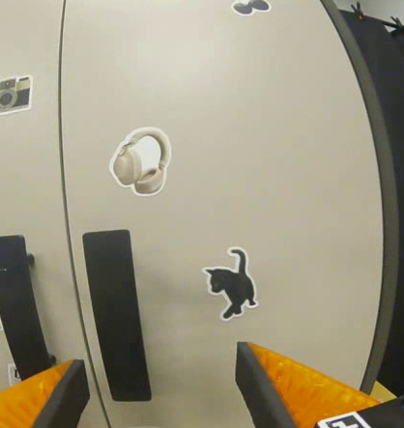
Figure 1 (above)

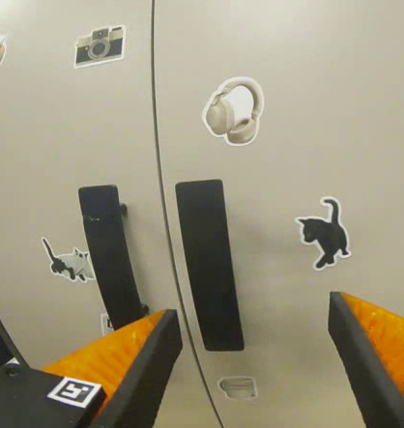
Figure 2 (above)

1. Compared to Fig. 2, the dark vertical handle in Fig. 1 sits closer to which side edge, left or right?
Left
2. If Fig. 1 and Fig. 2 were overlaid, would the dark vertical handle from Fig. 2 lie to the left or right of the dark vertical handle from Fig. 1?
Right
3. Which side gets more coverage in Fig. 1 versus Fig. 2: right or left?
Right
